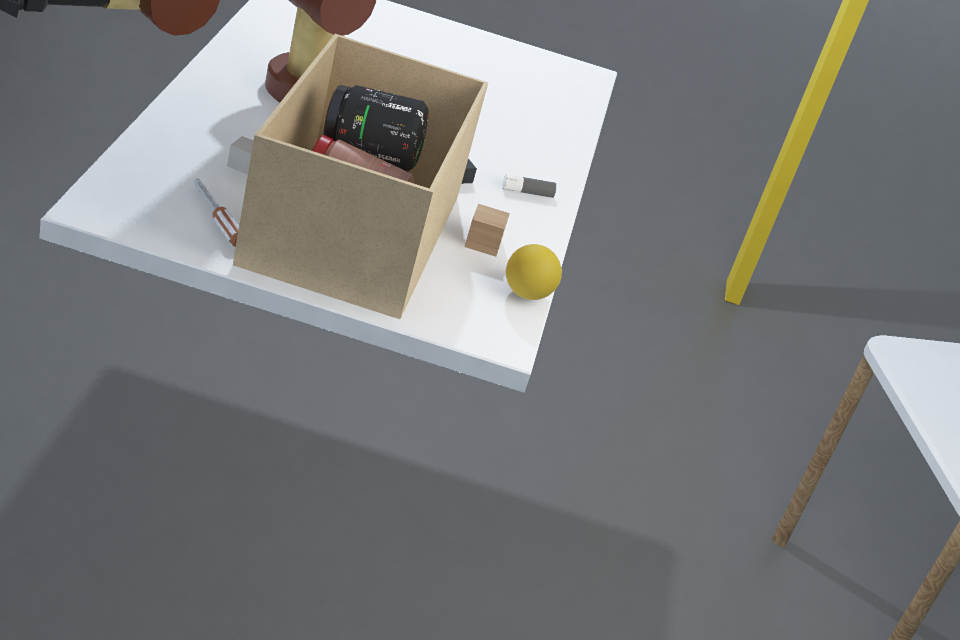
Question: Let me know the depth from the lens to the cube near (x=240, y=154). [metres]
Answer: 1.74 m

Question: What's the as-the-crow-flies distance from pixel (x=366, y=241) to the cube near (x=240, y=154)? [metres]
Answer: 0.29 m

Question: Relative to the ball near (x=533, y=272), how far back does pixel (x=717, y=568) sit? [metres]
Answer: 0.83 m

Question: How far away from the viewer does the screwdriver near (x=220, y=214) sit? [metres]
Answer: 1.63 m

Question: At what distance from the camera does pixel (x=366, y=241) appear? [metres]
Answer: 1.54 m

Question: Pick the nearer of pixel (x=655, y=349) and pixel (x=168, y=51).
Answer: pixel (x=655, y=349)

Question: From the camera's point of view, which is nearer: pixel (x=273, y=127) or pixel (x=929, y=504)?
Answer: pixel (x=273, y=127)

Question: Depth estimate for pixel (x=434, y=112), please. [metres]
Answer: 1.77 m

